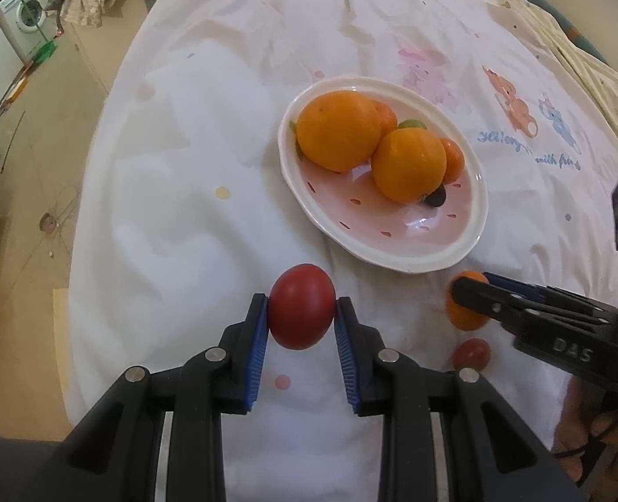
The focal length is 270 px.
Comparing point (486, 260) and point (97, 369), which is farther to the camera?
point (486, 260)

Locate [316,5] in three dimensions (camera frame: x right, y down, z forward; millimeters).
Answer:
(15, -353, 273)

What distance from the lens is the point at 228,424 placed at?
13.7cm

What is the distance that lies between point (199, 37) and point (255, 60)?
74mm

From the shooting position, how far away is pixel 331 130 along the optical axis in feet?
0.568

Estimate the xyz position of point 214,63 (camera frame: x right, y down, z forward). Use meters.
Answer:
(-0.093, -0.186, 0.211)

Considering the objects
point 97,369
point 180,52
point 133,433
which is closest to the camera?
point 133,433

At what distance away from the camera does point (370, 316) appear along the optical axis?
0.186 metres

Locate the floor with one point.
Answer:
(26,200)

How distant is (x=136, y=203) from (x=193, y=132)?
68mm

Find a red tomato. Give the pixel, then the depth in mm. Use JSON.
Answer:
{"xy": [302, 312], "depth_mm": 107}

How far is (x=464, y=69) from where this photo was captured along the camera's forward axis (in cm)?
28.7

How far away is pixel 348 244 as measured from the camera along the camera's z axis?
0.571 feet

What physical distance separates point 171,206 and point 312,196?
99 mm

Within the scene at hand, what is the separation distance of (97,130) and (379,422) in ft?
1.217

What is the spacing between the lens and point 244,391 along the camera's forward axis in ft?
0.225

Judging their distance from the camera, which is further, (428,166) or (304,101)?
(304,101)

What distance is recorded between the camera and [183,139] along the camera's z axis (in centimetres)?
17.4

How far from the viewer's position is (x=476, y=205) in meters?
0.215

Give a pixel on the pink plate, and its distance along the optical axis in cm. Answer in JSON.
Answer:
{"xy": [453, 257], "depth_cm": 18.9}
